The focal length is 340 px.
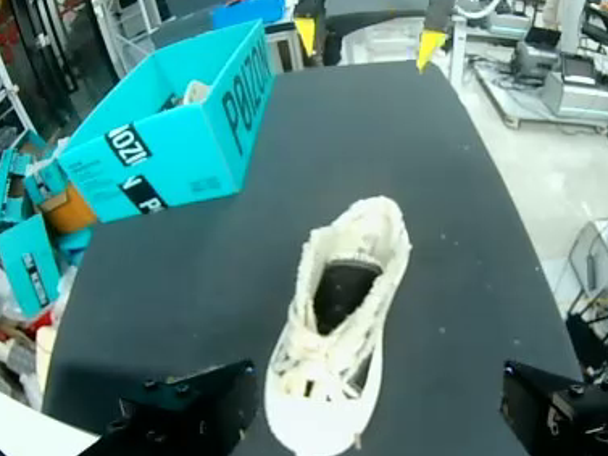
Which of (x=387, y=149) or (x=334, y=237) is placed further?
(x=387, y=149)

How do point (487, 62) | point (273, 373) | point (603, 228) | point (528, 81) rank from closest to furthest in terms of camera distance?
1. point (273, 373)
2. point (603, 228)
3. point (528, 81)
4. point (487, 62)

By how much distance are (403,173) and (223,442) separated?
42.9cm

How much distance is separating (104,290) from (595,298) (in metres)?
1.259

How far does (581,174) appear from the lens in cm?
130.8

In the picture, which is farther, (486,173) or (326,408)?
(486,173)

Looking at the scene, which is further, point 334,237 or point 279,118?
point 279,118

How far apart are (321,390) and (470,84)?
2373 mm

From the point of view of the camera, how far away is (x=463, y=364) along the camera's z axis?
273 millimetres

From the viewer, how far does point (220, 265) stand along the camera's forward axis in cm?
41.9

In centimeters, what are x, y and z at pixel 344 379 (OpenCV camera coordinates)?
(2.6, 11.2, 23.4)

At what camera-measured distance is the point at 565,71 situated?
1339 millimetres

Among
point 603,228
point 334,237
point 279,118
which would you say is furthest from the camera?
point 603,228

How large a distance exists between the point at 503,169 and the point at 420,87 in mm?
1090

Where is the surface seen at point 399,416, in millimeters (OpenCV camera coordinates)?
(77, 167, 259)

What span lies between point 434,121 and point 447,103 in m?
0.072

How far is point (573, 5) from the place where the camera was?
124.8cm

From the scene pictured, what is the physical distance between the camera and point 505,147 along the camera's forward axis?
153.0 centimetres

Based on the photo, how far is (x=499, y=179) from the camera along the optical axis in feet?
1.356

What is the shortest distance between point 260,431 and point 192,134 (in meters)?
0.351

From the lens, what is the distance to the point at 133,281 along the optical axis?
1.441ft

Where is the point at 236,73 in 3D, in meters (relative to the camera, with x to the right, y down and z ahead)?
(-0.117, -0.242, 0.493)

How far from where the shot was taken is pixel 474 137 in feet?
1.585
